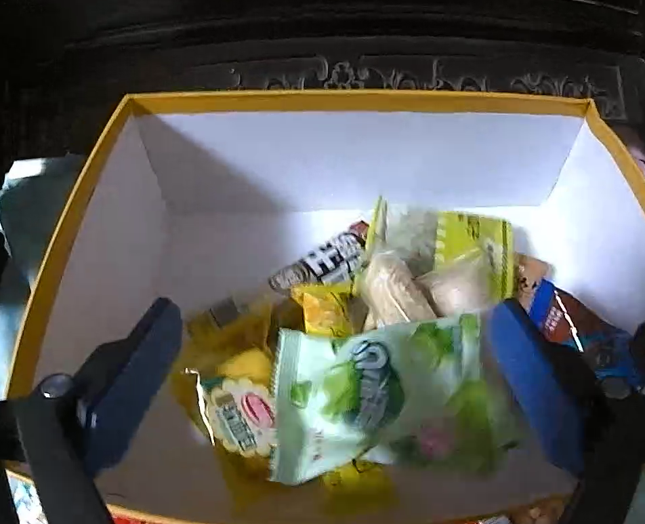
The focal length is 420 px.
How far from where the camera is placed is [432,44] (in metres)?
0.293

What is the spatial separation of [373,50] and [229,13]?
4.60 inches

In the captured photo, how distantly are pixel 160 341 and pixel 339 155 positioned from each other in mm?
205

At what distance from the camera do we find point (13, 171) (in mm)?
336

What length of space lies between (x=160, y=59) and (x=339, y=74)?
146 mm

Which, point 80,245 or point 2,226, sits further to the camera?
point 2,226

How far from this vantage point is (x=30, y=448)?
56mm

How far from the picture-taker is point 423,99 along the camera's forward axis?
0.770ft

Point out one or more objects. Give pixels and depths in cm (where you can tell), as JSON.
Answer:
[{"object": "green snack bag", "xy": [383, 400]}, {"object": "yellow box", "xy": [356, 102], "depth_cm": 23.7}]

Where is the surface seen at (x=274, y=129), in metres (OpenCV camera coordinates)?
(-0.031, -0.084, 0.255)

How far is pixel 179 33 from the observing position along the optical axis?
0.899 ft

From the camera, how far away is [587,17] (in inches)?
10.61

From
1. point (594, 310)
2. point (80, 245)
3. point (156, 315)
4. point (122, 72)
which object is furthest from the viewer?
point (122, 72)

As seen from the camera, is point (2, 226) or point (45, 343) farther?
point (2, 226)

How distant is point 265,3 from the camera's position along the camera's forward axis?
261 millimetres

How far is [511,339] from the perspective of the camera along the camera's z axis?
101mm

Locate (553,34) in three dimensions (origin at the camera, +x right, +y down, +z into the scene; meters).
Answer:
(0.208, -0.192, 0.287)

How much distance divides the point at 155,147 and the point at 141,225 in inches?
2.19
